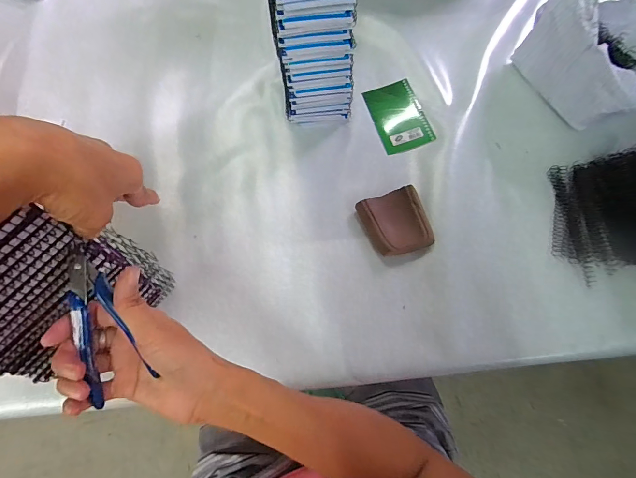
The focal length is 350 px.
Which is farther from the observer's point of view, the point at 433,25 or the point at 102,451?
the point at 102,451

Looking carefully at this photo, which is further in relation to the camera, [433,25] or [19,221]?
[433,25]

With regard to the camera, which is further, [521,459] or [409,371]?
[521,459]

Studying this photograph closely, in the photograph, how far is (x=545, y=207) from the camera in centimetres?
51.9

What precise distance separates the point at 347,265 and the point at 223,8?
0.56 meters

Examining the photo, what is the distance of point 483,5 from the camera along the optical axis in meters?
0.72

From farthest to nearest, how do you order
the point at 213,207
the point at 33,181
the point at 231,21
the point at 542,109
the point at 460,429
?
1. the point at 460,429
2. the point at 231,21
3. the point at 542,109
4. the point at 213,207
5. the point at 33,181

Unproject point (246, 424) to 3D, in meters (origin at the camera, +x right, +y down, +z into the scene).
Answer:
(-0.058, 0.151, 0.287)

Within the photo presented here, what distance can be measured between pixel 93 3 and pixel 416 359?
868 mm

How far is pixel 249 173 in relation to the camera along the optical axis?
0.55m

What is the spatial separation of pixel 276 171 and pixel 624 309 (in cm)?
53.1

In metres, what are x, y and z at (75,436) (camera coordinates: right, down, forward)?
(-0.797, 0.646, 1.149)

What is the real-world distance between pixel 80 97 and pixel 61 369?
1.770 feet

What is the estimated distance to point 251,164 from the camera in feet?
1.81

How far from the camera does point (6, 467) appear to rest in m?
1.13

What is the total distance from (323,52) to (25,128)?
1.227ft

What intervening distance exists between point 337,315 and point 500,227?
270 millimetres

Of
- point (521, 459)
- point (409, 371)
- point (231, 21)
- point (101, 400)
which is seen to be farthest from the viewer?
point (521, 459)

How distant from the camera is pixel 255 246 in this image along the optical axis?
49.6 centimetres

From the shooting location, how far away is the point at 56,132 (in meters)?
0.19

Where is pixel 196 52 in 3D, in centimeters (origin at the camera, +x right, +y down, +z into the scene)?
(-22.1, -33.9, 63.8)

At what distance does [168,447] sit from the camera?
3.889 ft

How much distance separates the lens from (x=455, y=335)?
0.45 m
